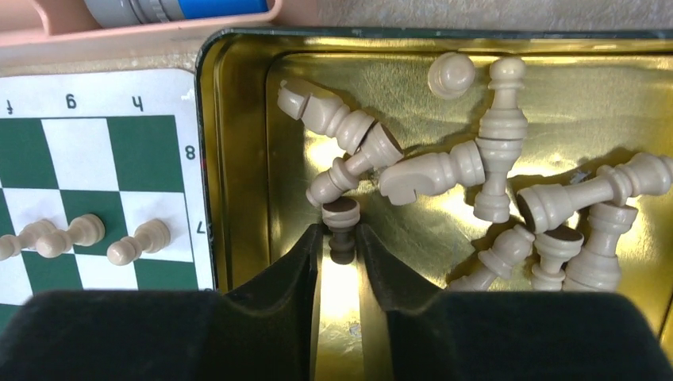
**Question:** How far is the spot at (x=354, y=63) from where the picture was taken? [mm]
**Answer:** About 135 millimetres

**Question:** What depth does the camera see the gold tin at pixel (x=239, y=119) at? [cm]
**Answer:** About 12 centimetres

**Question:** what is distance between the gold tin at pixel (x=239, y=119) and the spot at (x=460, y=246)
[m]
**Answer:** About 0.10 metres

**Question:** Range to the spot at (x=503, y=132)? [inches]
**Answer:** About 5 inches

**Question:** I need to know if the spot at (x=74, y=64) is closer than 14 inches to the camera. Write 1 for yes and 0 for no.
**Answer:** 1

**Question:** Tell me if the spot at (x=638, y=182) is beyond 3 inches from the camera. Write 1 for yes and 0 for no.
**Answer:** 1

